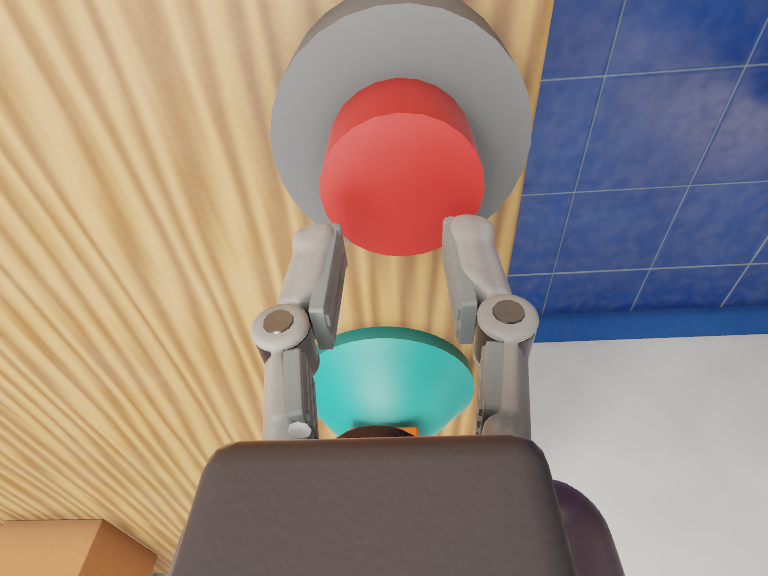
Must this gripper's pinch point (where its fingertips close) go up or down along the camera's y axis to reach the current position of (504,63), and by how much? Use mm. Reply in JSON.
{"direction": "up", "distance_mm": 69}

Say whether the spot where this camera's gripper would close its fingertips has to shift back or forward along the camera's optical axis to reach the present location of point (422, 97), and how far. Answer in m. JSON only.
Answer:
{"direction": "forward", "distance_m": 0.020}

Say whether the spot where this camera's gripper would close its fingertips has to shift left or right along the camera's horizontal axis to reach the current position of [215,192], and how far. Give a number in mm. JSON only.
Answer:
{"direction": "left", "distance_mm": 86}

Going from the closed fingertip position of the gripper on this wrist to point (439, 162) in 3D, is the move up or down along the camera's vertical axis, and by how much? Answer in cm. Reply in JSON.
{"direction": "up", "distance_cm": 3.4}

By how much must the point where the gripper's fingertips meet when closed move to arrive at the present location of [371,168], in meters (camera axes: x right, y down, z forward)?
(-0.007, -0.033, 0.023)

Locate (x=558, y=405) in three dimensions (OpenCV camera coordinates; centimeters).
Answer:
(51.3, 34.5, 128.7)

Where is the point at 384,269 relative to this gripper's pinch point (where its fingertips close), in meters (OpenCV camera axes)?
(-0.002, -0.004, 0.131)

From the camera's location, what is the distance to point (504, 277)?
0.10m

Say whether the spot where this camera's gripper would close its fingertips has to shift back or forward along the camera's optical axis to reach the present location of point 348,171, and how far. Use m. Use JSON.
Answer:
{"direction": "forward", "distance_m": 0.024}

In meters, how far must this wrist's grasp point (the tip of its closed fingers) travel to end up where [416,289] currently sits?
0.14

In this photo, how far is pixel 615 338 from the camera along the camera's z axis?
1.44 m

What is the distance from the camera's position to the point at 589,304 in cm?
149.7

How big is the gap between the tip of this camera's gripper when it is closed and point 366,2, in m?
0.09

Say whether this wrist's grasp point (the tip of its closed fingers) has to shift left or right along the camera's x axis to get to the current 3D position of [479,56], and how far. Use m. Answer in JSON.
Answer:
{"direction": "right", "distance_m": 0.029}

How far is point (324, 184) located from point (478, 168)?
5.1 cm

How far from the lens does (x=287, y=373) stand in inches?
3.45

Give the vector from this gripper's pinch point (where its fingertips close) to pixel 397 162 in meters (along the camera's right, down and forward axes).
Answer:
(0.002, -0.034, 0.022)

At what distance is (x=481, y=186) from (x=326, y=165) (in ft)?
0.17

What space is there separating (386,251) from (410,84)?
2.31 inches

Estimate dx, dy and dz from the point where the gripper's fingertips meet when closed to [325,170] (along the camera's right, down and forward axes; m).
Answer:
(-0.022, -0.032, 0.024)
